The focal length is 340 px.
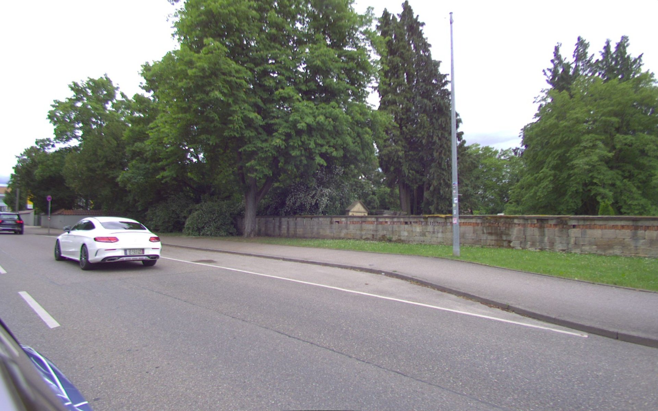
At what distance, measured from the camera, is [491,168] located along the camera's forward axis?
181ft

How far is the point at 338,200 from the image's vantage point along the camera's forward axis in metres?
21.0

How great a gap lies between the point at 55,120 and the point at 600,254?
42703 mm

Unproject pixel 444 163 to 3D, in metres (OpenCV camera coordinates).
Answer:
(9.14, -3.04, 25.91)

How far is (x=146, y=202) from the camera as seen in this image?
89.8ft

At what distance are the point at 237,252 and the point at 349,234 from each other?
6.11 m

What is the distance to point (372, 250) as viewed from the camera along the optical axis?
1393 centimetres

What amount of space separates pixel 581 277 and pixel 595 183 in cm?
2688

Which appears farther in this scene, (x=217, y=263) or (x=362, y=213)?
(x=362, y=213)

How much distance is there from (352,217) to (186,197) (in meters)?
16.5

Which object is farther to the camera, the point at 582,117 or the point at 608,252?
the point at 582,117

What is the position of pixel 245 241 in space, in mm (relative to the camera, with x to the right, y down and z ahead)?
(-4551, 2117, 19770)

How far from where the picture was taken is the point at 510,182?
59802 millimetres

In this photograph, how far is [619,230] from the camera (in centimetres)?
1130

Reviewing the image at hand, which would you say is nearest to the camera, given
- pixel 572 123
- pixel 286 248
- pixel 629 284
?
pixel 629 284

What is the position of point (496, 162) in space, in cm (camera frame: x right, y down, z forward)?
(2840, -670, 5624)

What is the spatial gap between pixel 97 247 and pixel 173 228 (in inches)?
845

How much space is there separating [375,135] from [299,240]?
796 centimetres

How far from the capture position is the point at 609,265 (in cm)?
948

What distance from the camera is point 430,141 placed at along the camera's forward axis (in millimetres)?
25784

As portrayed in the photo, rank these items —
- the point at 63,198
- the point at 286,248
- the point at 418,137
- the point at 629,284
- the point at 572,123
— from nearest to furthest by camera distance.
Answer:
the point at 629,284 → the point at 286,248 → the point at 418,137 → the point at 572,123 → the point at 63,198

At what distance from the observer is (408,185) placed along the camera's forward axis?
27.4 metres

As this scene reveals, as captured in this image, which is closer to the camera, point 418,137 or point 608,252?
point 608,252
